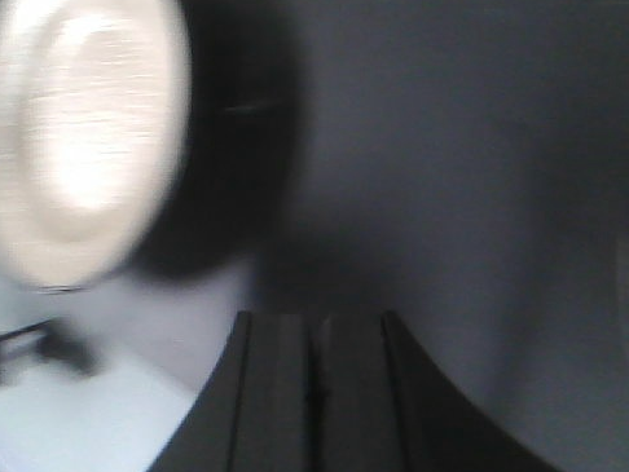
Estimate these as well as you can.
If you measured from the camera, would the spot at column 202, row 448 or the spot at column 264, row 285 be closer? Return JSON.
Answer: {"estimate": "spot at column 202, row 448"}
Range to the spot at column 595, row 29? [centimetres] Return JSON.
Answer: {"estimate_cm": 25.2}
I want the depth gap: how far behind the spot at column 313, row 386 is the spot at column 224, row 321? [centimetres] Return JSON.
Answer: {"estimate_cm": 27.0}
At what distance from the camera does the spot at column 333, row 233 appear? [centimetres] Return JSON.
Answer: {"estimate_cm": 32.2}
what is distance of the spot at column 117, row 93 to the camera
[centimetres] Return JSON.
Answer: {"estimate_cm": 39.9}
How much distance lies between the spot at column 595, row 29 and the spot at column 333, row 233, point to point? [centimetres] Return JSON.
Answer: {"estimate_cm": 14.8}
